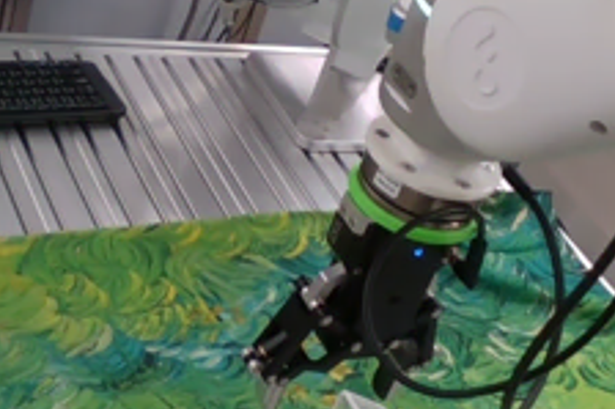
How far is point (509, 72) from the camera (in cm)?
54.7
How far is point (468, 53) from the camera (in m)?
0.563
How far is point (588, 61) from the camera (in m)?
0.517
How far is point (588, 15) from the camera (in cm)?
51.5
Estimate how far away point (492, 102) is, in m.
0.556
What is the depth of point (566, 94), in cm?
52.8
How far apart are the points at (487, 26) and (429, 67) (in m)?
0.042
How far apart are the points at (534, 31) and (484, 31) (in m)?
0.026
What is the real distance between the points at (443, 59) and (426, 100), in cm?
16.1
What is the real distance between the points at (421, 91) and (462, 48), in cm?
17.1
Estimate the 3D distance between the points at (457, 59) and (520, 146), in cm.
5.0
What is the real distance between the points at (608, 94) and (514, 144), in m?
0.055
